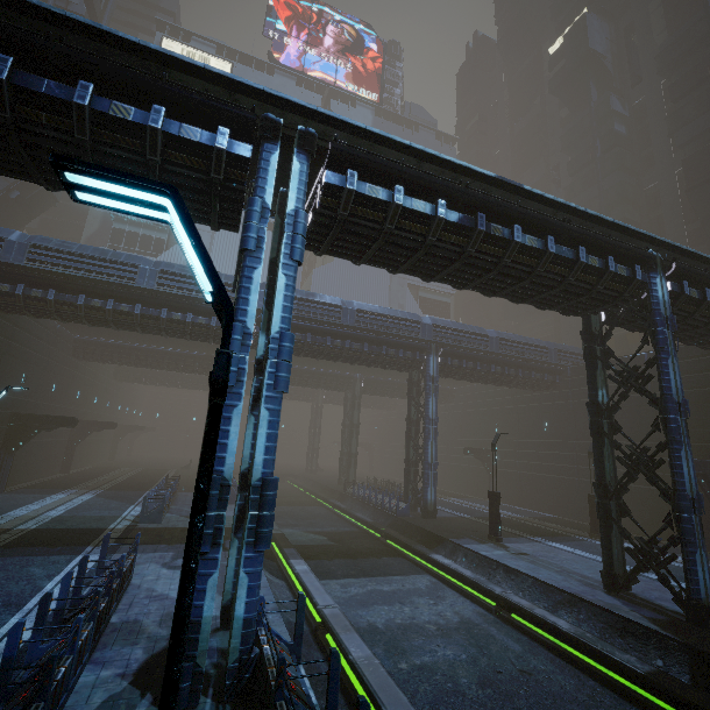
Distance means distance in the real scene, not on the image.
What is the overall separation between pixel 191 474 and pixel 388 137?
41840mm

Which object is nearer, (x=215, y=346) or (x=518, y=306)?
(x=215, y=346)

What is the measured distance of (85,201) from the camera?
2.01 m

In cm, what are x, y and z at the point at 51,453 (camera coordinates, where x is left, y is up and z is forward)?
(2611, -845, 3225)

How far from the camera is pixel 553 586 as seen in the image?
1366cm

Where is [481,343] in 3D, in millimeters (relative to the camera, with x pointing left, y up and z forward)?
(-9631, 859, 28344)

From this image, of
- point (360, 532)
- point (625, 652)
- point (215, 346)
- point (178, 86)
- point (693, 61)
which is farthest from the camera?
point (693, 61)

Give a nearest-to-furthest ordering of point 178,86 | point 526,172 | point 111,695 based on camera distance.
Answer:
point 111,695, point 178,86, point 526,172

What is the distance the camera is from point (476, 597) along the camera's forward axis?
47.2 ft

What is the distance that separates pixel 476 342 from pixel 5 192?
4781 cm

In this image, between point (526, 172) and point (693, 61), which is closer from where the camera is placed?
point (693, 61)

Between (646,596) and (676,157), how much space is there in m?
46.7

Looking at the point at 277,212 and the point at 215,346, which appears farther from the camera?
the point at 215,346

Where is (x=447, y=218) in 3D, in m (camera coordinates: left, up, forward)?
(-2.61, 3.85, 10.41)

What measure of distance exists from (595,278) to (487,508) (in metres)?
25.1

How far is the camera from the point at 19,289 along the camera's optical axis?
18.9 m

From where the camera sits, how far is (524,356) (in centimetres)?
2945

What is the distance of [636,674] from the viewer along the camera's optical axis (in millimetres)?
9131

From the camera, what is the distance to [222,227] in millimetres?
10546

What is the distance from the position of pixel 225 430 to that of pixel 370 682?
6157 millimetres

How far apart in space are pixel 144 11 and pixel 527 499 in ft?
322

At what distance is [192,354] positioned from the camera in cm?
3517

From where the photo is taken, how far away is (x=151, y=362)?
34.2 meters
